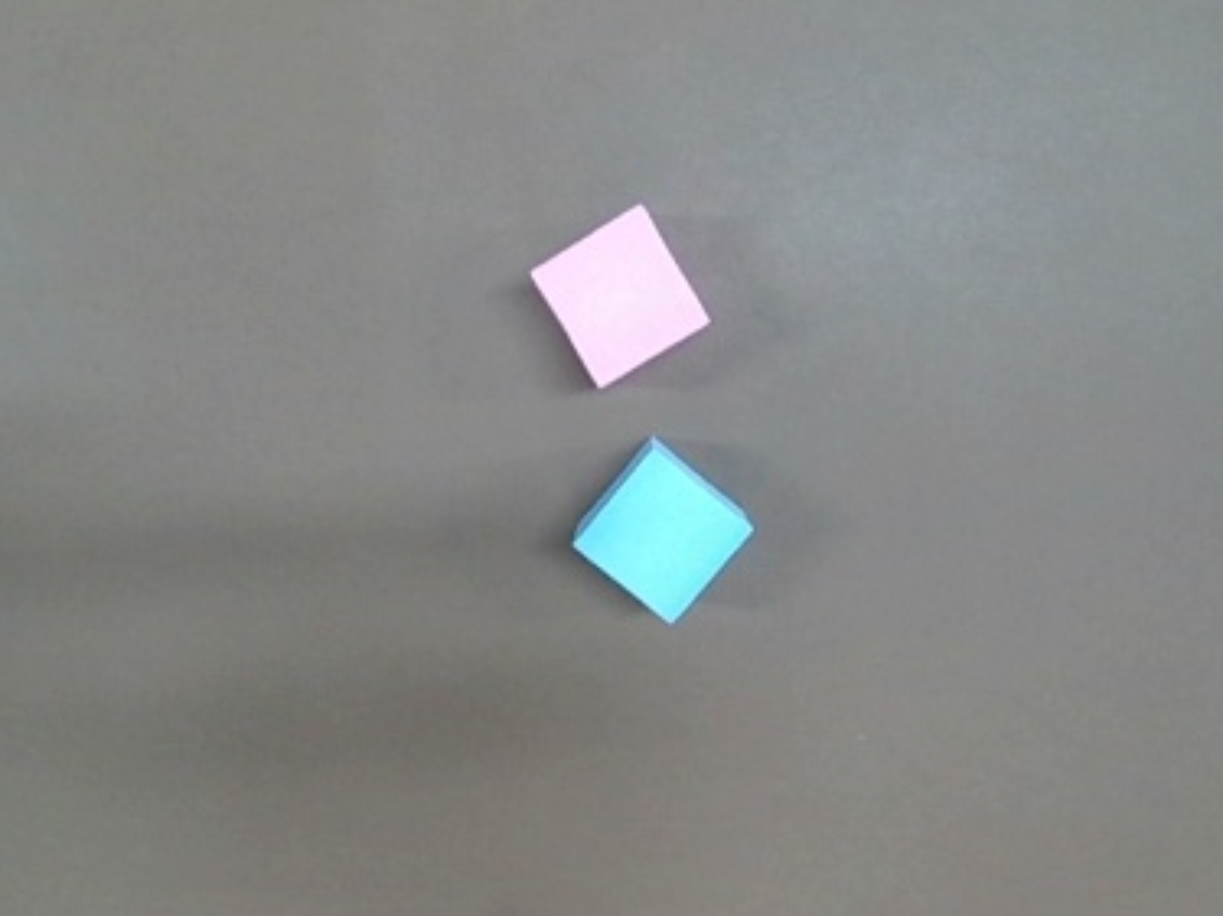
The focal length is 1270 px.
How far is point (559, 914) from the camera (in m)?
0.679
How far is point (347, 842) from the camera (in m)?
0.675
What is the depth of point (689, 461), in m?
0.638
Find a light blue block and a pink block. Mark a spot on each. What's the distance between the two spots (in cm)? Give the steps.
Light blue block: pixel (660, 532), depth: about 58.6 cm
Pink block: pixel (618, 291), depth: about 56.8 cm
Gap in the image plane: about 11.0 cm
Depth gap = 58.6 - 56.8 = 1.8 cm
Total distance = sqrt(gap in the image plane^2 + depth gap^2) = sqrt(11.0^2 + 1.8^2) = 11.1 cm
